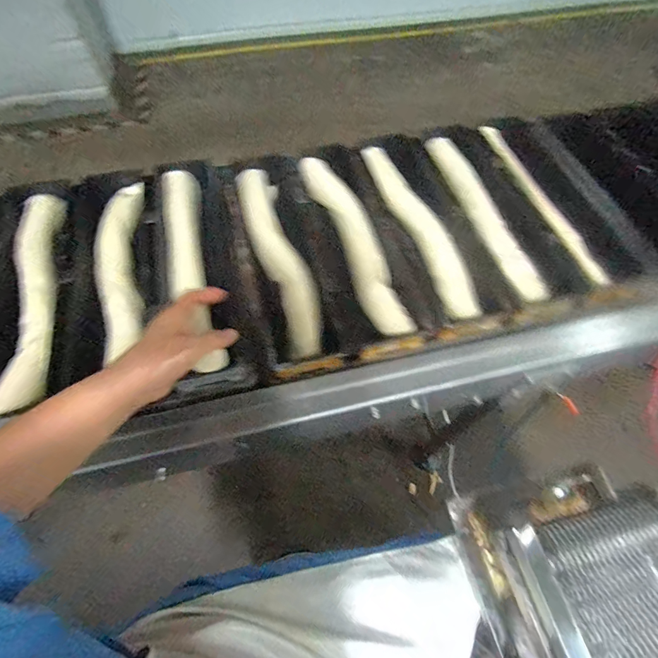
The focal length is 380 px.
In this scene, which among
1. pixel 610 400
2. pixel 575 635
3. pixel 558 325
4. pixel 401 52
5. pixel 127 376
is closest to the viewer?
pixel 127 376

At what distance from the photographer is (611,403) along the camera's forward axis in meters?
1.104

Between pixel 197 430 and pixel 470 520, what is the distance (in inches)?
17.61

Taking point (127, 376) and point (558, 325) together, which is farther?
point (558, 325)

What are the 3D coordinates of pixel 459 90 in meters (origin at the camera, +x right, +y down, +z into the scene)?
(0.765, -1.398, 2.206)

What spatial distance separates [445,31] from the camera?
2.164 meters

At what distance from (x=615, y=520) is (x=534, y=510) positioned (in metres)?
0.137

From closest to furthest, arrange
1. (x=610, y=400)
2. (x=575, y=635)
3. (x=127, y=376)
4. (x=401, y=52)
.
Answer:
(x=127, y=376)
(x=575, y=635)
(x=610, y=400)
(x=401, y=52)

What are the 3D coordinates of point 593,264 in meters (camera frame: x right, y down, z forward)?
(0.381, -0.092, 0.541)

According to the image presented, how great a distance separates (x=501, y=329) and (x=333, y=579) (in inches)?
15.96

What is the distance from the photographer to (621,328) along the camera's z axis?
1.777 ft

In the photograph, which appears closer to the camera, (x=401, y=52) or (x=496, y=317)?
(x=496, y=317)

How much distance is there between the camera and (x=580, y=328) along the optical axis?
53.4 centimetres

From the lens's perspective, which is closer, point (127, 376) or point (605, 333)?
point (127, 376)

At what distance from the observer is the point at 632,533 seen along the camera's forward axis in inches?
18.54

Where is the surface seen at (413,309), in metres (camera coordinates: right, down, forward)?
(0.118, -0.027, 0.524)

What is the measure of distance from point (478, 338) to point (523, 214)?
0.802 ft

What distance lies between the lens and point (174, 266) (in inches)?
21.52

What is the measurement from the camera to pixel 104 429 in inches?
13.57

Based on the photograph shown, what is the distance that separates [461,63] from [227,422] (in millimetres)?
2460

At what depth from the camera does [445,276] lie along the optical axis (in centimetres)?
54.1

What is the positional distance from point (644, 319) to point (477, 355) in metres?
0.253

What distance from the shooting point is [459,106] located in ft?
7.325
